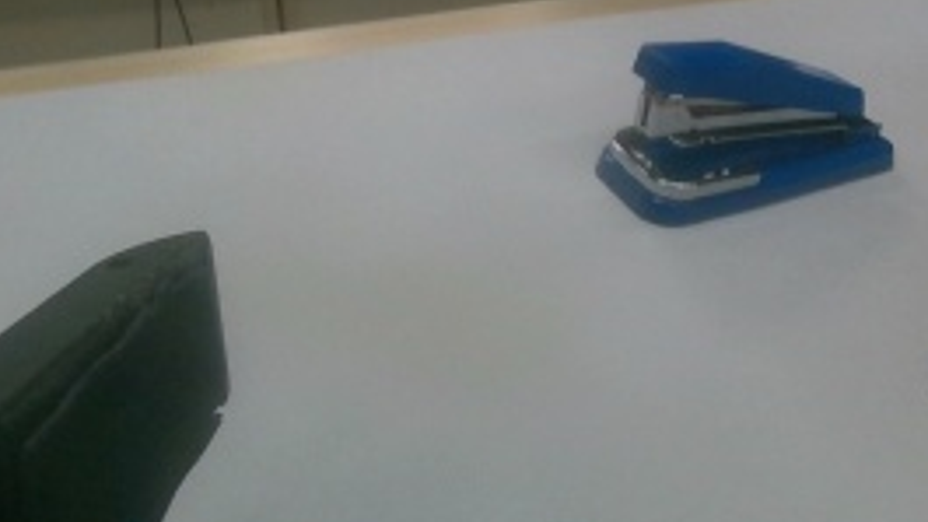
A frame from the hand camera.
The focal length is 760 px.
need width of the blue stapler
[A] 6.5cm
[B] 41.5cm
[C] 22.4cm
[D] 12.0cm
[A]

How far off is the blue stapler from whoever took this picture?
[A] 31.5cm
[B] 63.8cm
[A]

